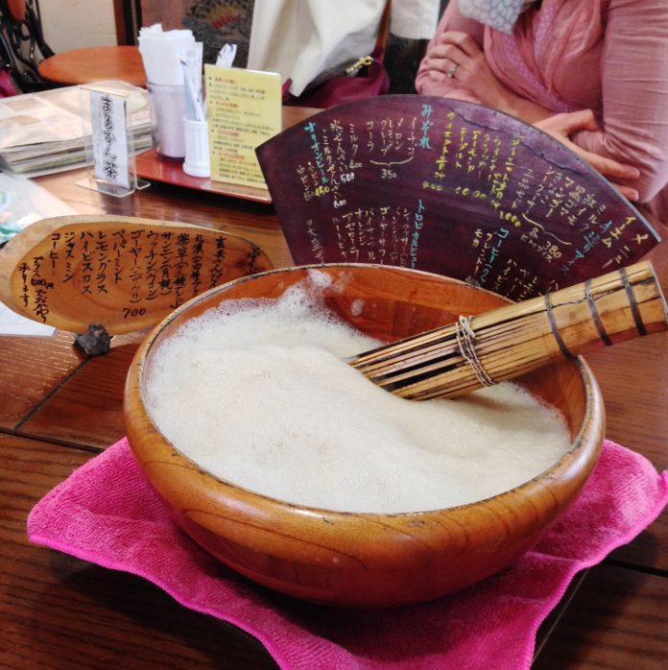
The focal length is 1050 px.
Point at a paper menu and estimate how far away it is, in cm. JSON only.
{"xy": [240, 121], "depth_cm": 120.0}
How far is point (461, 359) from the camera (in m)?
0.756
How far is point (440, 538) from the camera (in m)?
0.616
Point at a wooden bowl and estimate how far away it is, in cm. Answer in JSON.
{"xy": [367, 538], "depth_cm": 61.4}
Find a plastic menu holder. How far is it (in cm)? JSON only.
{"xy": [110, 136], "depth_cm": 120.0}
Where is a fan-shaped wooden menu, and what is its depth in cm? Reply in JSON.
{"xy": [447, 196], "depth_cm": 83.0}
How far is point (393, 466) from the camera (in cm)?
68.3
